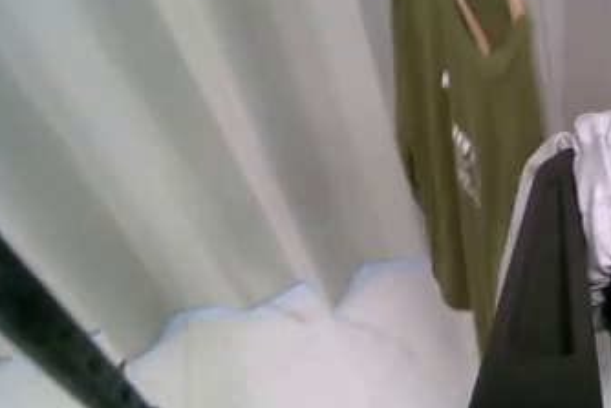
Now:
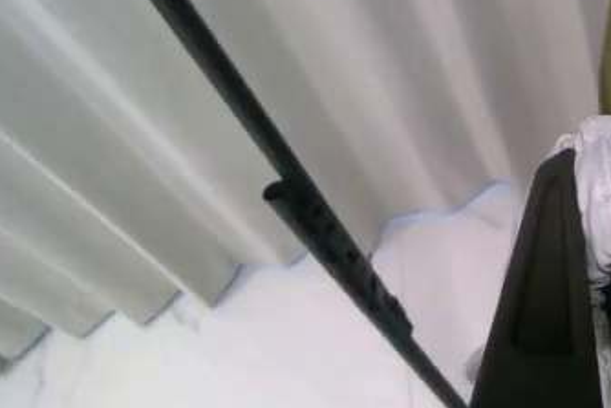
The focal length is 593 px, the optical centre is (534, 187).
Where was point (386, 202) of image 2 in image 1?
[169, 295]
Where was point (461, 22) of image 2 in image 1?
[254, 108]
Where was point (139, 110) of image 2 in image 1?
out of view
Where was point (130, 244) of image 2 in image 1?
out of view
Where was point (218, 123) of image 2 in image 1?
out of view
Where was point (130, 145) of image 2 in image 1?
out of view
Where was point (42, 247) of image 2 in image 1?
out of view
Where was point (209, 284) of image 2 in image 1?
out of view
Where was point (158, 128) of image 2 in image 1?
out of view
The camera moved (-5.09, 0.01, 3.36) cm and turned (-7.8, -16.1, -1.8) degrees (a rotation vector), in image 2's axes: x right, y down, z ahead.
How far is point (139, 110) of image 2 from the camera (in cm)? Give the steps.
Same point in image 1: out of view, so can't triangulate
Estimated depth ≈ 105.8 cm
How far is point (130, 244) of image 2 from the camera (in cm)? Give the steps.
Same point in image 1: out of view, so can't triangulate
Estimated depth ≈ 121.4 cm
